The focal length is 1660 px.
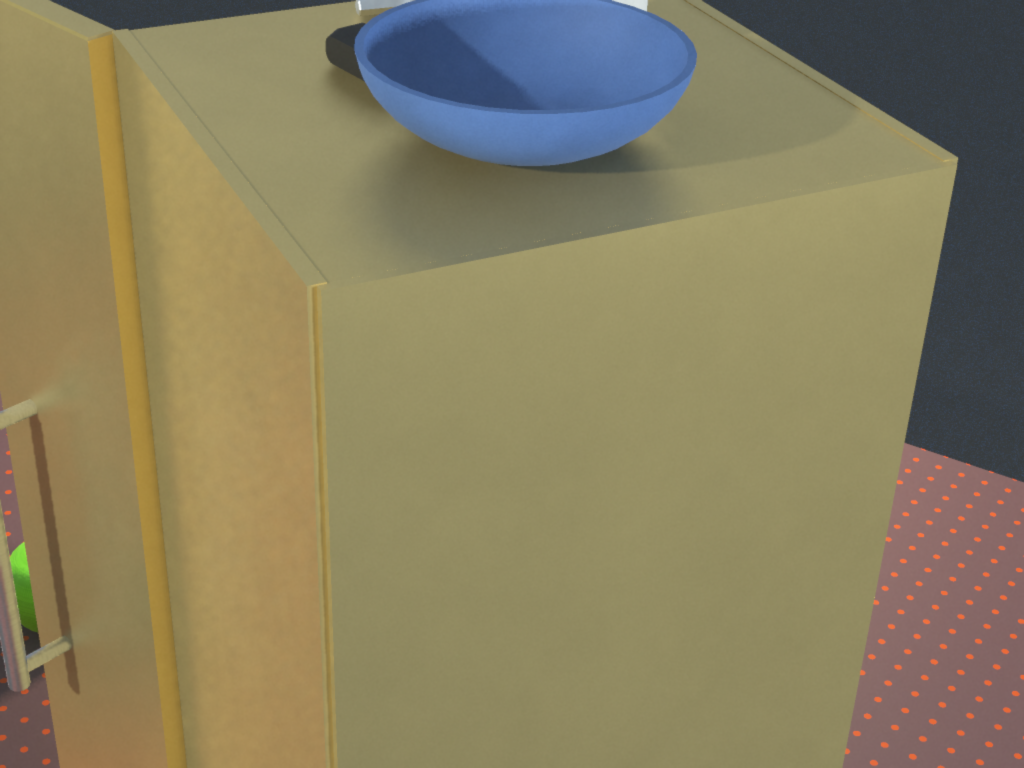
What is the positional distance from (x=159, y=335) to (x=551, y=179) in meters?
0.215

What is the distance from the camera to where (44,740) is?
109.4cm

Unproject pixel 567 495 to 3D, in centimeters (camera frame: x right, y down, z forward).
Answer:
(1.9, 3.7, 55.7)

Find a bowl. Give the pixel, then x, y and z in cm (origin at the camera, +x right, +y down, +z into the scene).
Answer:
(525, 75), at (0.5, -11.1, 59.7)

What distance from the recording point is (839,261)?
0.558 metres

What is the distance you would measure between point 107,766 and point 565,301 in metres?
0.503

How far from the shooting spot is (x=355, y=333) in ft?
1.593

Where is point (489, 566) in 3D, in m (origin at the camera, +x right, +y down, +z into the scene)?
(-0.008, 0.061, 0.557)

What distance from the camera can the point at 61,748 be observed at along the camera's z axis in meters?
0.932

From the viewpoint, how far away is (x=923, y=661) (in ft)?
3.892

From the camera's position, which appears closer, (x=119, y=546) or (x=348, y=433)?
(x=348, y=433)

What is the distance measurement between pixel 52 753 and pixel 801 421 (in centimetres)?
67.7

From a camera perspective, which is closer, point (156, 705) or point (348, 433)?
point (348, 433)

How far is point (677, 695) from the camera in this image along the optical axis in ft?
2.088

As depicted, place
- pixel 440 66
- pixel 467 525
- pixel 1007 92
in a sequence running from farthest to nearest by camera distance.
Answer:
pixel 1007 92 → pixel 440 66 → pixel 467 525

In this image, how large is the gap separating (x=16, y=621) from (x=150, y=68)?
34.2 cm

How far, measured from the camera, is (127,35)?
636 millimetres

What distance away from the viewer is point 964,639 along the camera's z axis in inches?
47.55
